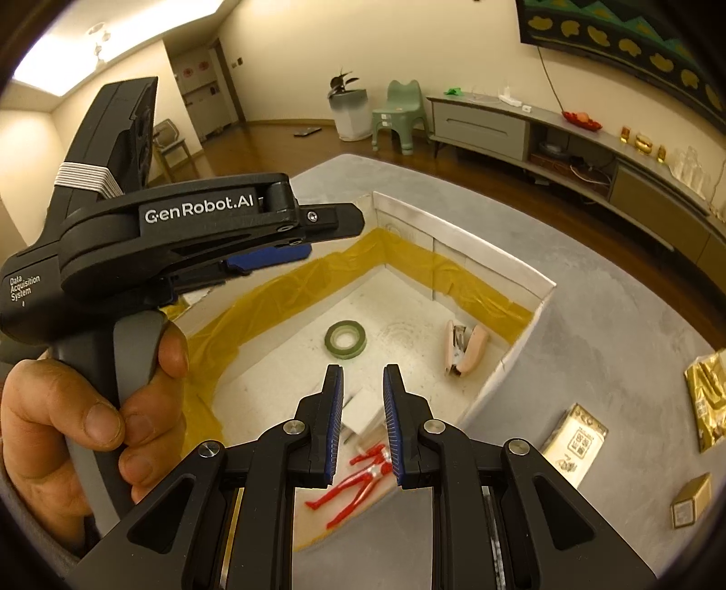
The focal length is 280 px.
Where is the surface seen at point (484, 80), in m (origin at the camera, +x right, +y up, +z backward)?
(0.772, 1.353, -1.189)

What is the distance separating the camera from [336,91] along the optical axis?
6.121 ft

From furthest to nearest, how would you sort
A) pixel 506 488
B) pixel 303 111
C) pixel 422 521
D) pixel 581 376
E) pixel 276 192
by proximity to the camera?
pixel 303 111 > pixel 581 376 > pixel 422 521 > pixel 276 192 > pixel 506 488

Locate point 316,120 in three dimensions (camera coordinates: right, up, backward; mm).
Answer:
(-514, 2149, -2821)

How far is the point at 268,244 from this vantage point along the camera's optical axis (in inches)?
4.18

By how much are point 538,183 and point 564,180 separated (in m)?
0.300

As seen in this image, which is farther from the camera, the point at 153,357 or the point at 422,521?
the point at 422,521

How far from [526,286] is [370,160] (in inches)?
23.59

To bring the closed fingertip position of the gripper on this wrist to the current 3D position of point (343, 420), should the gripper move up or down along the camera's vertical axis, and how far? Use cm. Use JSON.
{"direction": "down", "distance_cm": 7.4}

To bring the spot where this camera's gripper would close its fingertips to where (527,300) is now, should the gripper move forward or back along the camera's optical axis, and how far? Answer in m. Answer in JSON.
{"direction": "forward", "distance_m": 0.080}

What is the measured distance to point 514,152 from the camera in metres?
1.153

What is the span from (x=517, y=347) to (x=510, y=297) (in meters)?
0.083

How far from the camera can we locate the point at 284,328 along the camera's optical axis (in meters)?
0.329

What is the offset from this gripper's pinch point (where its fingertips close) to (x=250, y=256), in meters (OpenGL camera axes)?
(-0.068, 0.064, -0.032)

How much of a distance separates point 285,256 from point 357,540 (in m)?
0.247

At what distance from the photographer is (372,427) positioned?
24.6 centimetres

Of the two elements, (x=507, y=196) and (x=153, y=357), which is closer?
(x=153, y=357)

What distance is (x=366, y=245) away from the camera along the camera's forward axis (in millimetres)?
344

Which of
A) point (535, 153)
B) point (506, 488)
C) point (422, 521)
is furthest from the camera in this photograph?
point (535, 153)

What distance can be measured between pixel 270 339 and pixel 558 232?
1.590 ft

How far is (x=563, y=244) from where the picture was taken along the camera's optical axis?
0.364 meters

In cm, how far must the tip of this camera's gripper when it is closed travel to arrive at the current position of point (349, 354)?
17.6

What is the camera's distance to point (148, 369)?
0.289 ft

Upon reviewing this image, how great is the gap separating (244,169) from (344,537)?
9.090ft

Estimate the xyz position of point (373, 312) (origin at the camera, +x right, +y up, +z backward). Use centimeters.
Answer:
(1.7, -1.4, -34.5)

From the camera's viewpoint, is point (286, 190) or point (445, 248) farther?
point (445, 248)

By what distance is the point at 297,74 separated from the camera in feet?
7.863
